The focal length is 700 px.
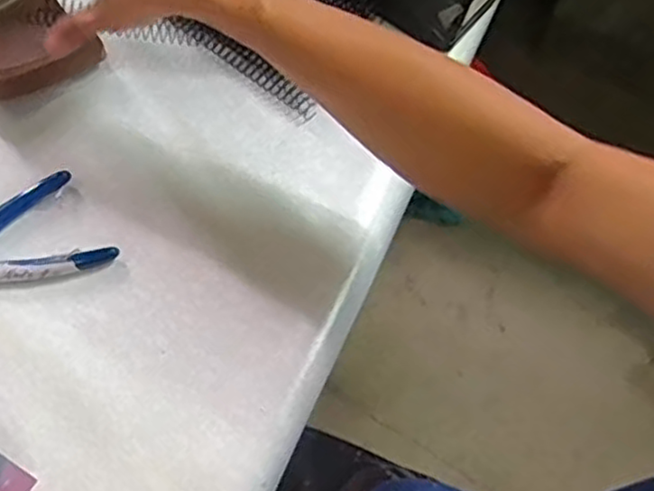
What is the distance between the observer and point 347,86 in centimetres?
38.3

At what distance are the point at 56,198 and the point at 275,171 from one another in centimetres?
14.9

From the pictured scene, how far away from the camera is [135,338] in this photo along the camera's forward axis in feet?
1.355

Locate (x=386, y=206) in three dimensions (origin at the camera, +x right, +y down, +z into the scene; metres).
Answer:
(0.038, -0.027, 0.494)

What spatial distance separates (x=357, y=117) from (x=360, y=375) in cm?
98.4

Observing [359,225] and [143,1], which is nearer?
[143,1]

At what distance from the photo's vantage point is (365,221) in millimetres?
484

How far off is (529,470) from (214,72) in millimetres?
1085

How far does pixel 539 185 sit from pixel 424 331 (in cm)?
104.0

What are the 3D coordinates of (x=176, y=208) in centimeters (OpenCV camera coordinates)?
(-10.1, -2.4, 45.8)

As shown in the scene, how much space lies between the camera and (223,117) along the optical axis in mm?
497

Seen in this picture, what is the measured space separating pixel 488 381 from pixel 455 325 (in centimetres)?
11.8

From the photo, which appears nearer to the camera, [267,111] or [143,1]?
[143,1]

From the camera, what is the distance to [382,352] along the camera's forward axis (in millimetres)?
1359

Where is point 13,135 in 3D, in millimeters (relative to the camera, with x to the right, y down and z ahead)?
(-214, -75, 453)

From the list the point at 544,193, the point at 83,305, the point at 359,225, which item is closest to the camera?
the point at 544,193

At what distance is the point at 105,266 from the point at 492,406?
3.541 ft

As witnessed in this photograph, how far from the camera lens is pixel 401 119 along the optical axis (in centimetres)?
38.4

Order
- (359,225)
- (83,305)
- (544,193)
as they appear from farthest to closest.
1. (359,225)
2. (83,305)
3. (544,193)

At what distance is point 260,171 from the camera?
0.482 m

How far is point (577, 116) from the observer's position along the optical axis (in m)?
1.642

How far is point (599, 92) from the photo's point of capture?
1594 mm
